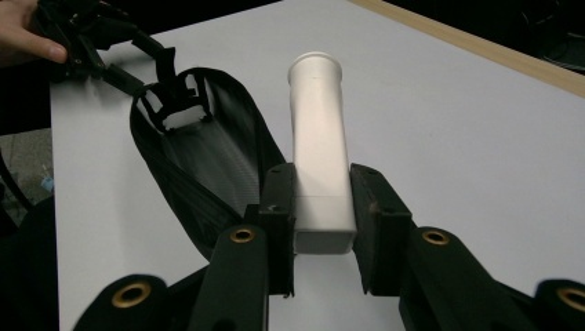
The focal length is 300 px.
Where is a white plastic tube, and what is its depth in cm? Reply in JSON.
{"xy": [326, 221], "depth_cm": 9.1}
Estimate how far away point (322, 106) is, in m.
0.134
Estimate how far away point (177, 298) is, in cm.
6.2
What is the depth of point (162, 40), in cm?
49.4
